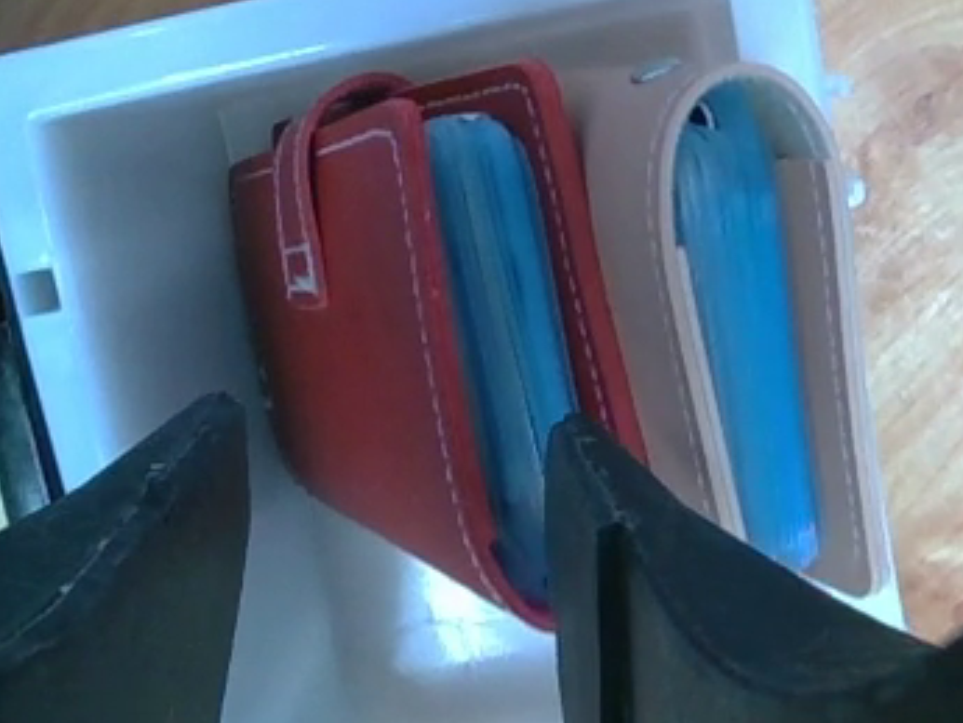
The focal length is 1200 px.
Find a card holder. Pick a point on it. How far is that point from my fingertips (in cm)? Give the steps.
Where the fingertips would meet: at (392, 426), depth ≈ 14.9 cm
Card holder: at (422, 286), depth ≈ 15.5 cm
Forward = object depth − fingertip depth = 15.5 − 14.9 = 0.6 cm
Right of the fingertips ≈ 0.4 cm
Down from the fingertips ≈ -1.7 cm
Total distance = √(forward² + right² + down²) = √(0.6² + 0.4² + (-1.7)²) = 1.8 cm
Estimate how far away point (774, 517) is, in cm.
15.4
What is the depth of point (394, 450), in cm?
17.6
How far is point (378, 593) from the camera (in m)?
0.261
